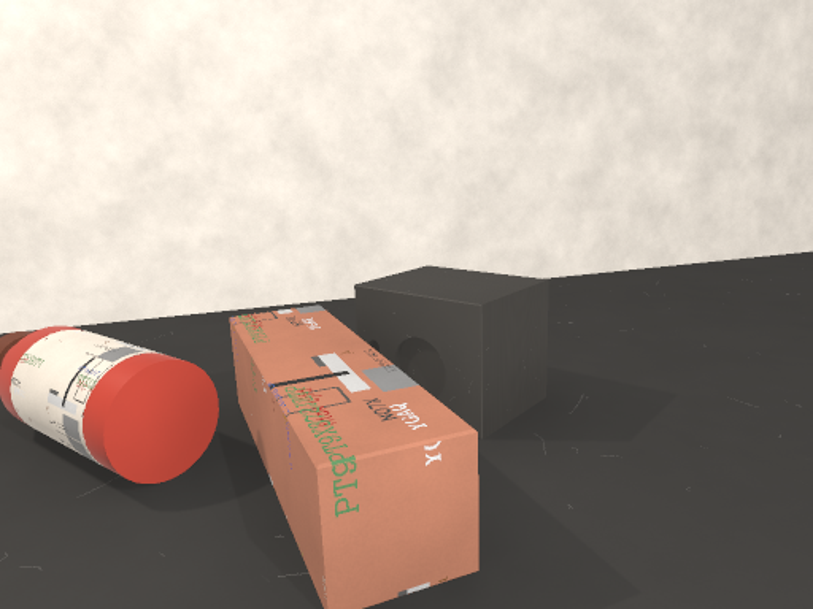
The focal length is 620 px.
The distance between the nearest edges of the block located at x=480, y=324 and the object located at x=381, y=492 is 1.0 centimetres.
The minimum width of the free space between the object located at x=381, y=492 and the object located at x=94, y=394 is 1.3 centimetres.
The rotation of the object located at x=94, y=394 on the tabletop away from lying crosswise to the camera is 37°.
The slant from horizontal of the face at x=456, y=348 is 90°.
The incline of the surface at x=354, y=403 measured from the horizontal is 0°.
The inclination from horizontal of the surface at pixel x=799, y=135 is 90°.
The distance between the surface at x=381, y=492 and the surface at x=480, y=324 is 10.2 centimetres.
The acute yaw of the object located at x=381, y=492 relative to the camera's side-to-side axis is 67°.
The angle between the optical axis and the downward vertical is 76°.
